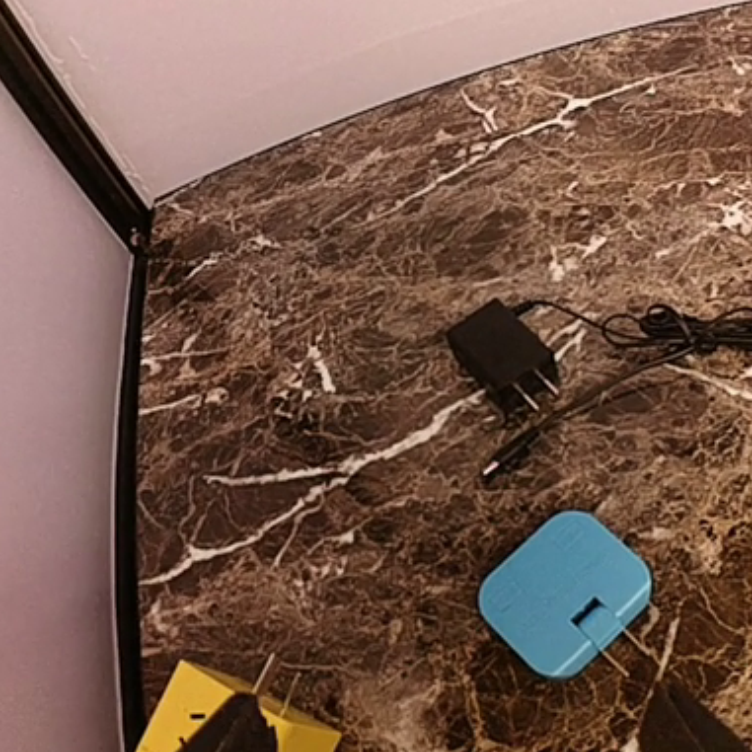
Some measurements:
When passing the yellow plug @ (194, 693) over to the black adapter @ (492, 344), does the object travel rightward in the photo?
yes
Scanning the photo from top to bottom, which of the black adapter @ (492, 344) or the yellow plug @ (194, 693) would you reach last?
the yellow plug
Approaching the yellow plug @ (194, 693) to sweep it over to the black adapter @ (492, 344): come at it from the left or right, in camera terms?
left
